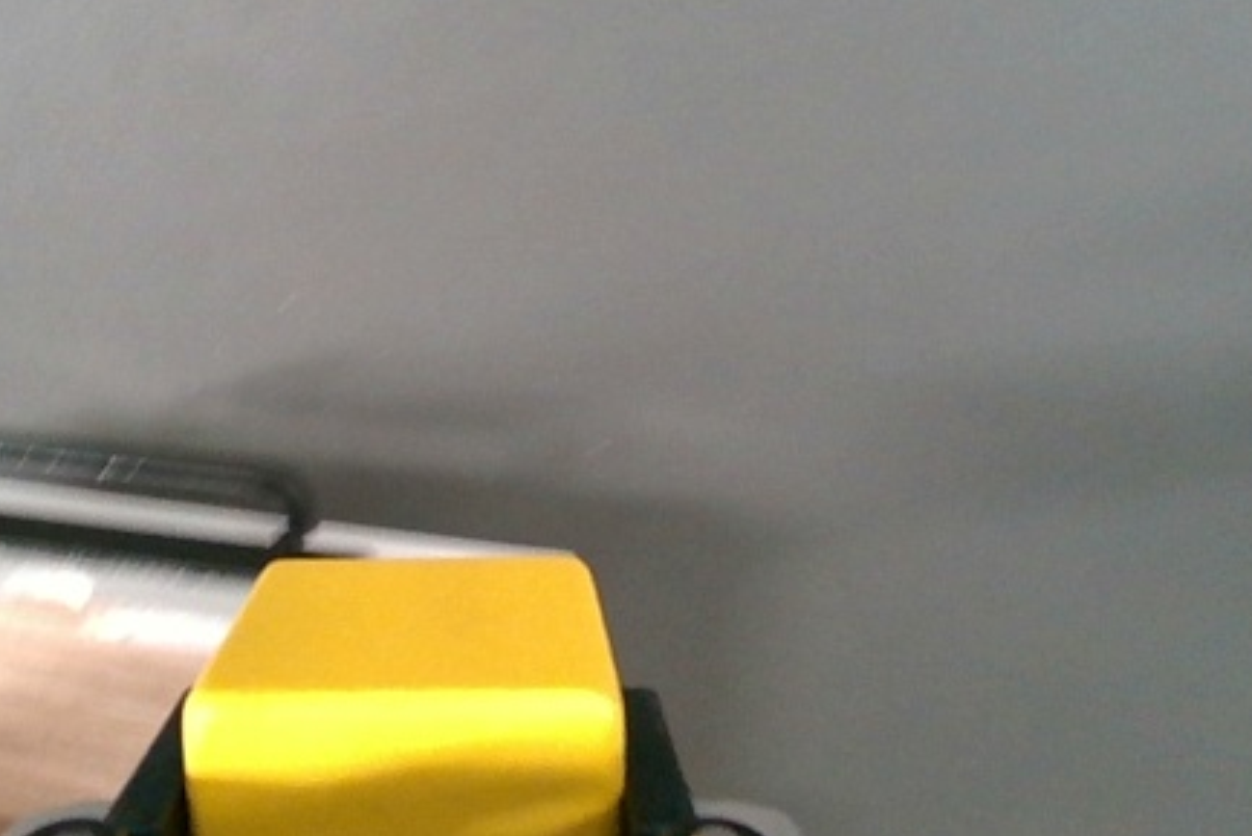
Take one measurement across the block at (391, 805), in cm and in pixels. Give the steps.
Physical span ≈ 4.7 cm
Opposite edges: (192, 805), (617, 805)
Span in pixels = 617 − 192 = 425 px
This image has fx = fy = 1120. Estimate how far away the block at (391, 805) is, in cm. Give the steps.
Distance from the camera = focal length × physical span / span in pixels = 1120 × 4.7 / 425 = 12.4 cm
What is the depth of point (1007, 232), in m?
0.441
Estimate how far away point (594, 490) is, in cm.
49.5
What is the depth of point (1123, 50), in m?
0.417
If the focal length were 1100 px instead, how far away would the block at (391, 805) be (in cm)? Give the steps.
Distance from the camera = focal length × physical span / span in pixels = 1100 × 4.7 / 425 = 12.2 cm
